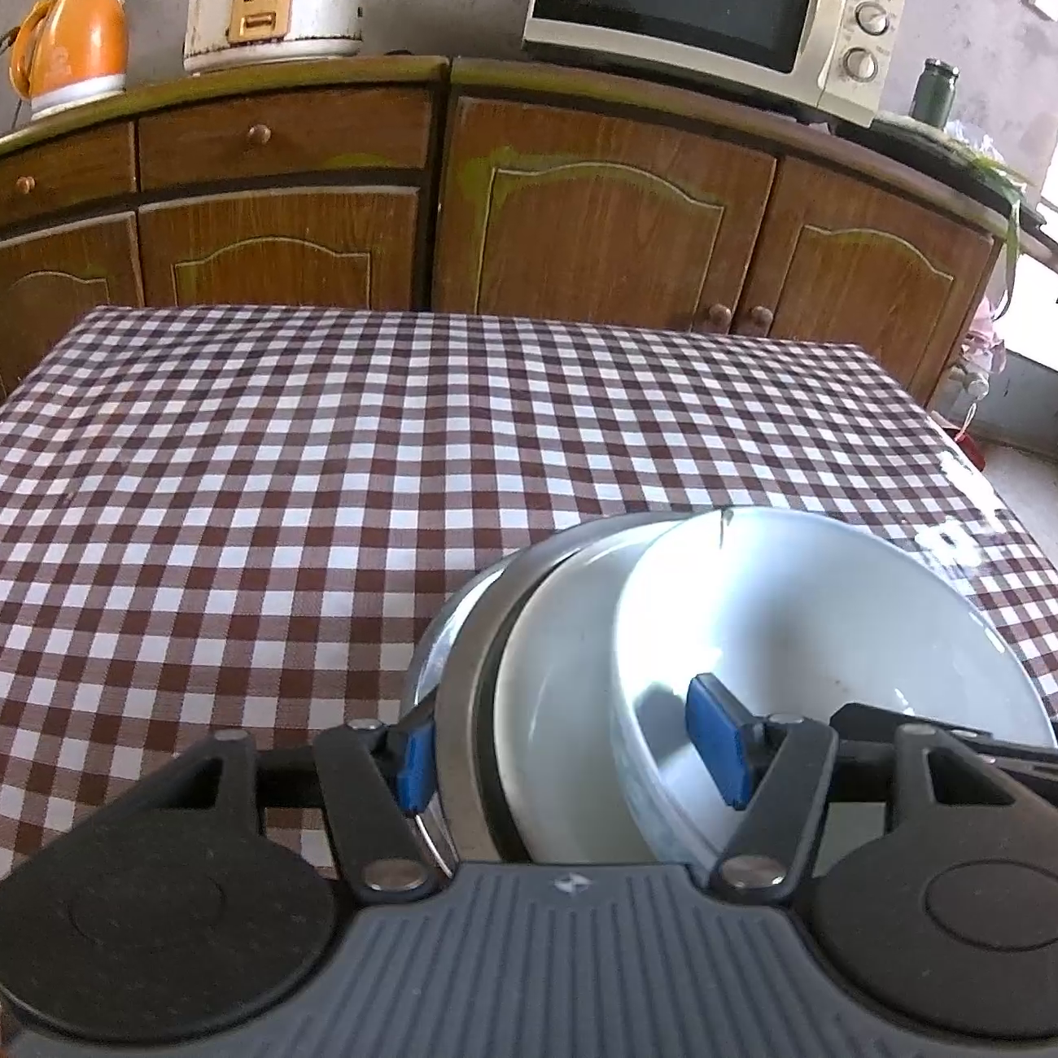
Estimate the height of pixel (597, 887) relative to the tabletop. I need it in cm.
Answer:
16.5 cm
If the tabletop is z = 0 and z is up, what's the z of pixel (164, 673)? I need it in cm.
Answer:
0.0 cm
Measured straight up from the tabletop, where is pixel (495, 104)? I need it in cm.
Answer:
18.8 cm
